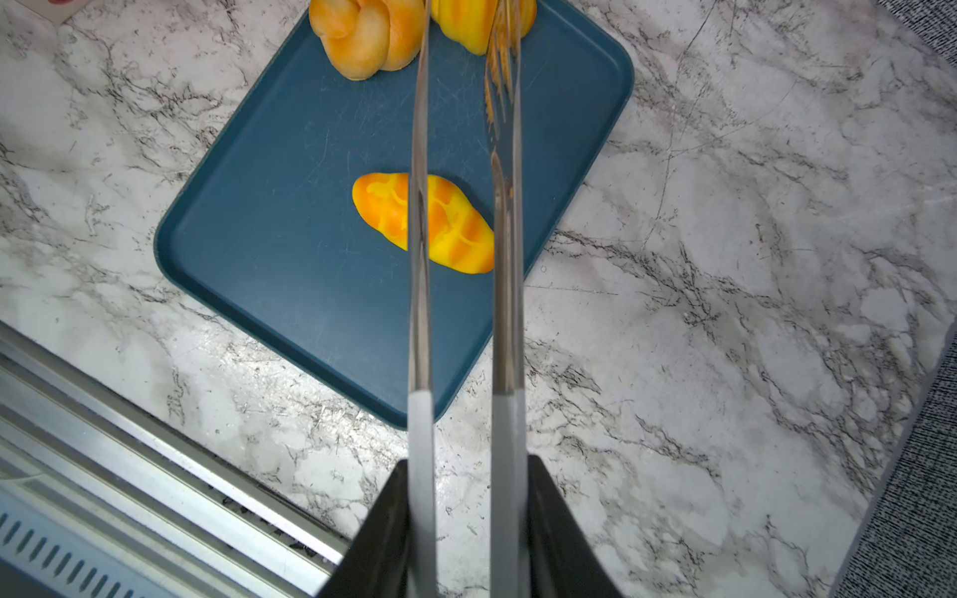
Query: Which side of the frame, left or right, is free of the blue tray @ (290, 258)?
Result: Right.
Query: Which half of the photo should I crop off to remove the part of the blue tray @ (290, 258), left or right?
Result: Left.
